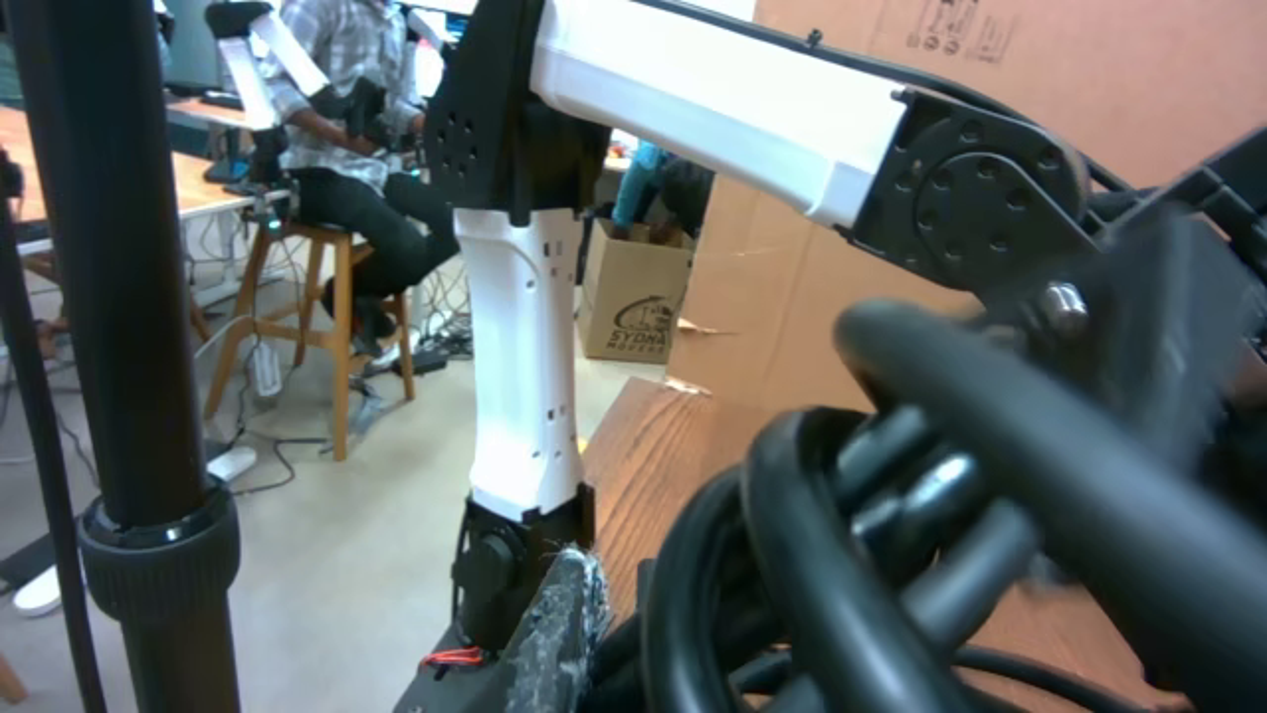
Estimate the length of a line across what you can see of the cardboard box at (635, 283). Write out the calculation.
Real span ≈ 66.9 cm
Edges: (623, 358), (645, 225)
Span in pixels = √((645 − 623)² + (358 − 225)²) = 135 px
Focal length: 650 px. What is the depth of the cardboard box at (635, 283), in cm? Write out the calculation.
Distance = focal length × real span / span in pixels = 650 × 66.9 / 135 = 322.1 cm
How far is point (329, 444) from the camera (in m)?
2.07
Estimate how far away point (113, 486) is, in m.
0.15
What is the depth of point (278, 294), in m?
2.33
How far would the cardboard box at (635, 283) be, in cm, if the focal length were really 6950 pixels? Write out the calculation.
Distance = focal length × real span / span in pixels = 6950 × 66.9 / 135 = 3444.1 cm
